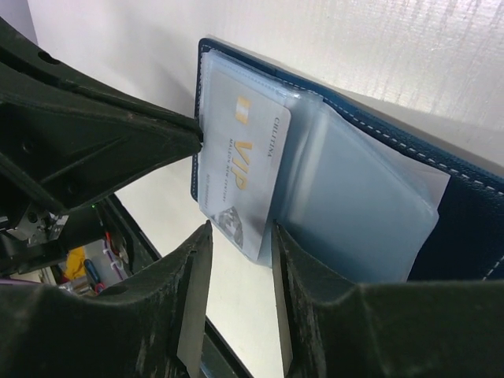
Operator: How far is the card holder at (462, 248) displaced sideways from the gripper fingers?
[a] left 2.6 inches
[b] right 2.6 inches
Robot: b
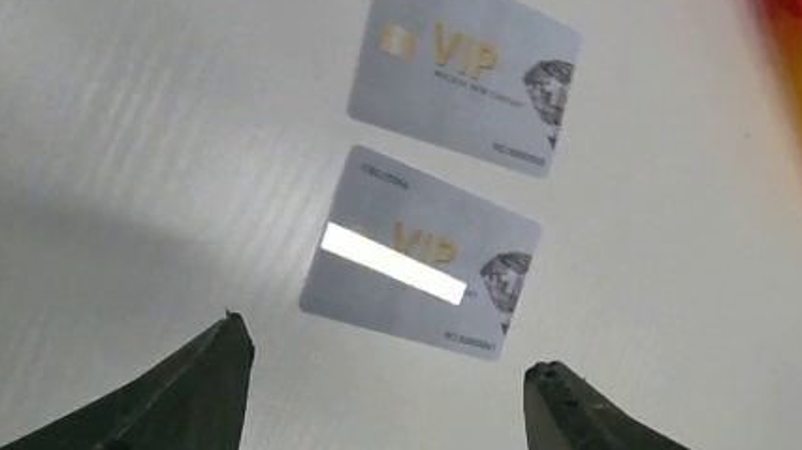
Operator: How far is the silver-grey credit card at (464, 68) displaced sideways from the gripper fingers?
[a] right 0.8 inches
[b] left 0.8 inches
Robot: a
